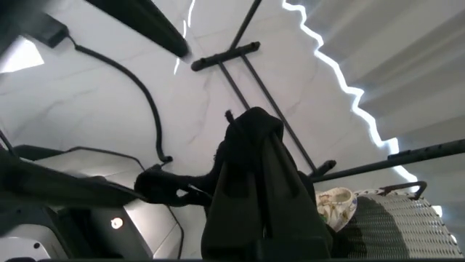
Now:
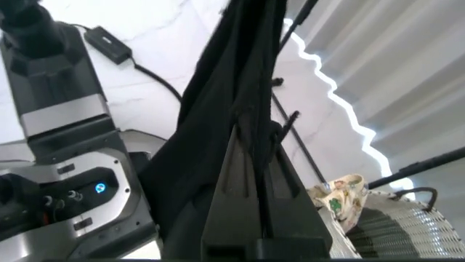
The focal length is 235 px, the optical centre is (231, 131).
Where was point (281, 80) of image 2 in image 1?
[257, 44]
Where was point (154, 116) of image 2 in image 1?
[110, 111]
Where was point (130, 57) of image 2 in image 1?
[67, 37]
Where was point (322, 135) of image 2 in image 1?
[305, 105]
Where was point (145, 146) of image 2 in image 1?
[96, 168]
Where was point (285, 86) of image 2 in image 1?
[262, 51]
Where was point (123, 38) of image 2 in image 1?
[54, 8]
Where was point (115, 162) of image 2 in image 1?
[35, 247]
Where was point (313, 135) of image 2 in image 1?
[295, 105]
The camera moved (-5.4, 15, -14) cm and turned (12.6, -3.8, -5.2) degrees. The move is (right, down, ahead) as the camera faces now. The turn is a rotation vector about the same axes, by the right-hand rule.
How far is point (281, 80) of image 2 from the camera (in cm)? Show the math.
In image 1: (257, 44)
Lens distortion: small
Without the rotation = (257, 44) rotated by (-12.6, 3.8, 5.2) degrees = (276, 102)
Disparity in y = 102 - 80 = 22 px
Pixels from centre = 102 - 131 = -29 px
Depth = (focal length · move down - pixels from centre · move ahead) / disparity = (235 · 15 - (-29) · (-14)) / 22 = (3525 - 406) / 22 = 3119 / 22 = 141.8 cm
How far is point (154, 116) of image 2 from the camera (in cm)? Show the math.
In image 1: (110, 111)
Lens distortion: small
Without the rotation = (110, 111) rotated by (-12.6, 3.8, 5.2) degrees = (129, 153)
Disparity in y = 153 - 116 = 37 px
Pixels from centre = 153 - 131 = 22 px
Depth = (focal length · move down - pixels from centre · move ahead) / disparity = (235 · 15 - 22 · (-14)) / 37 = (3525 - (-308)) / 37 = 3833 / 37 = 103.6 cm
